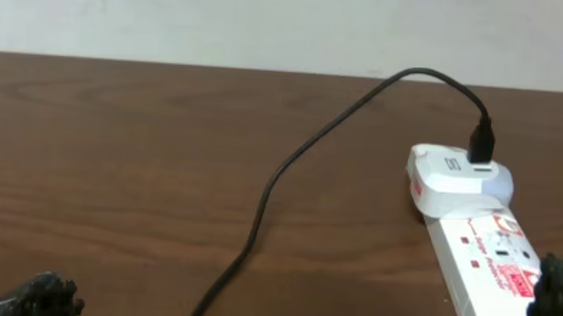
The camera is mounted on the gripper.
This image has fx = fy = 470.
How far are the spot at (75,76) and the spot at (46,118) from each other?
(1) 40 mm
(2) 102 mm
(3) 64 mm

(2) 102 mm

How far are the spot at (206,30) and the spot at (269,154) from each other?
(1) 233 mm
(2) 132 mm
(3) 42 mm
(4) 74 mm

(1) 233 mm

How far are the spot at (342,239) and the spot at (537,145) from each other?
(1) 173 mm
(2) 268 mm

(2) 268 mm

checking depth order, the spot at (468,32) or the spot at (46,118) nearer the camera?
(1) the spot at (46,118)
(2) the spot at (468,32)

(1) the spot at (46,118)

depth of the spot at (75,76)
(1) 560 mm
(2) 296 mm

(1) 560 mm

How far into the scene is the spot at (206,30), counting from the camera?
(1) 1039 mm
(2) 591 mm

(2) 591 mm

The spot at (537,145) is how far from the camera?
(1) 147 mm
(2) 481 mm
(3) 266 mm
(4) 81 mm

(2) 481 mm

